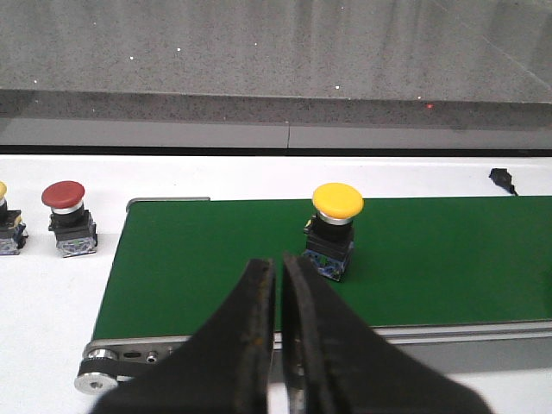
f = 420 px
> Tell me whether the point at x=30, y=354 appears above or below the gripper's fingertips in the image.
below
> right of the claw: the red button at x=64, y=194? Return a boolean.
false
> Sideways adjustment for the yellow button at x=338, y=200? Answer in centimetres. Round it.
5 cm right
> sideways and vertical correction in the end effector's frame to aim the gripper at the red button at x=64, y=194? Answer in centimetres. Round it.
20 cm left, 8 cm down
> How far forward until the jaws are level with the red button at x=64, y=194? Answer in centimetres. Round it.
roughly 29 cm
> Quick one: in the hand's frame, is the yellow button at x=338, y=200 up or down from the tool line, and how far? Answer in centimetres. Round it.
5 cm down
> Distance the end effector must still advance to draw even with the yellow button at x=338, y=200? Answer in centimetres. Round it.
roughly 20 cm
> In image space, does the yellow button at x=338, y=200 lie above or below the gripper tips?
above
